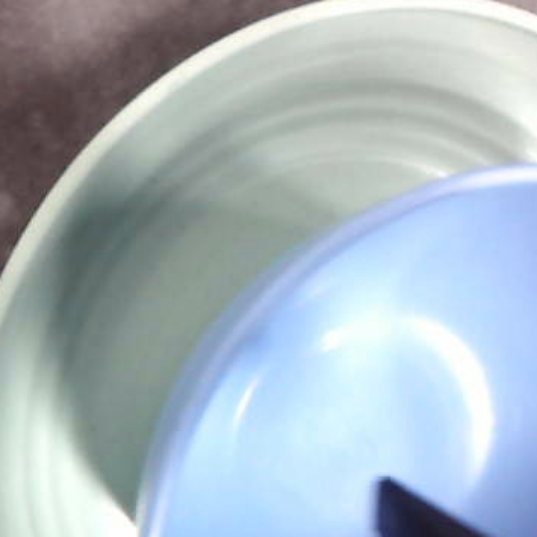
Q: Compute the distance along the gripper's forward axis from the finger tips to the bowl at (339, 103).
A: 5.9 cm
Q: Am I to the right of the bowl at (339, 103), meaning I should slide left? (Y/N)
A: N
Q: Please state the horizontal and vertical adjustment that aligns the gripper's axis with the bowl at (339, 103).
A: 3.7 cm right and 6.5 cm up
